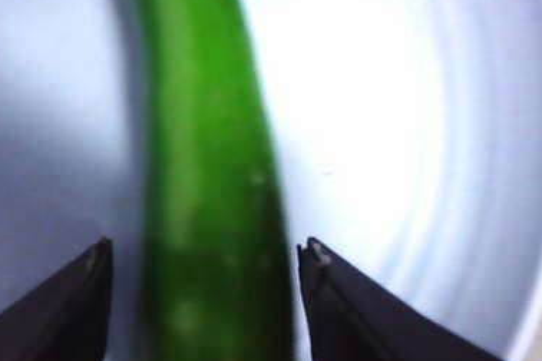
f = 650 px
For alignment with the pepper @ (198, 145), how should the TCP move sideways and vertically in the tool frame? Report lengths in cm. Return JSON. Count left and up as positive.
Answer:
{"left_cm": 0.3, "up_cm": 0.3}
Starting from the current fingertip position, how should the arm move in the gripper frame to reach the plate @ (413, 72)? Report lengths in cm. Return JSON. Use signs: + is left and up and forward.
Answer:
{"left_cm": -6.4, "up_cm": 1.8, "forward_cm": 8.1}
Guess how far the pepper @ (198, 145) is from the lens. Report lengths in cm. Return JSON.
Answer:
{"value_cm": 18.4}
